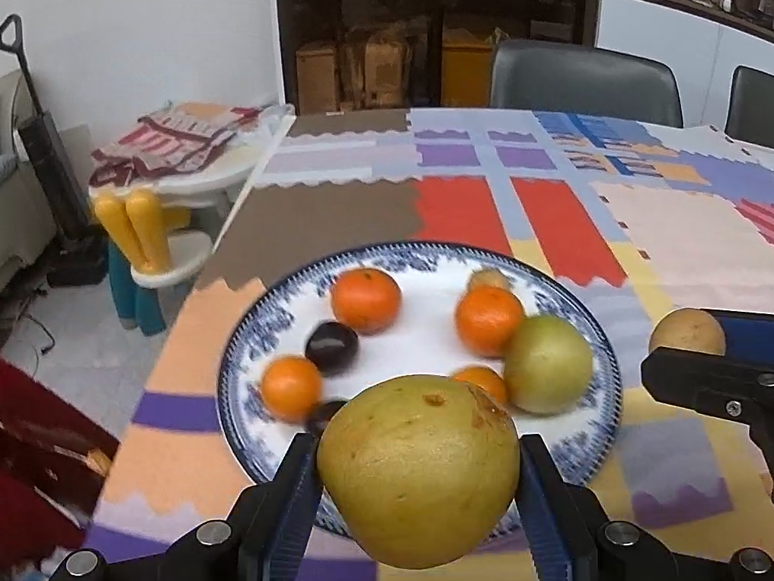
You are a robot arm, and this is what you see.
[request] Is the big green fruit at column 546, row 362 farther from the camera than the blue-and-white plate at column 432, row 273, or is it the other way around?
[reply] The blue-and-white plate.
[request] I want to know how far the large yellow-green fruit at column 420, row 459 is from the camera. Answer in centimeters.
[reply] Roughly 9.1 centimeters.
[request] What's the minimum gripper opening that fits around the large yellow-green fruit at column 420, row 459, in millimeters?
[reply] Roughly 43 millimeters.
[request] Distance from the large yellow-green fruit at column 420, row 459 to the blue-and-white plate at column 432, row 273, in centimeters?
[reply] Roughly 23.4 centimeters.
